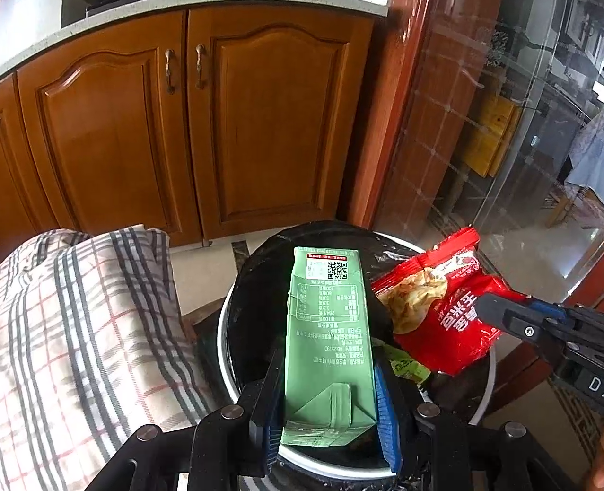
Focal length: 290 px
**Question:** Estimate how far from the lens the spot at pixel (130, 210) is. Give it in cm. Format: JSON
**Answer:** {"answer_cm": 73.6}

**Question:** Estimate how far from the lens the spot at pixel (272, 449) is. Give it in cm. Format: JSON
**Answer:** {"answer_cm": 6.9}

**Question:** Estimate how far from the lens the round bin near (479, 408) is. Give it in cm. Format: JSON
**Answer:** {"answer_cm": 14.3}

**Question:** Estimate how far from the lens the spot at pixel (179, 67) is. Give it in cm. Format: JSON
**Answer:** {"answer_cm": 53.5}

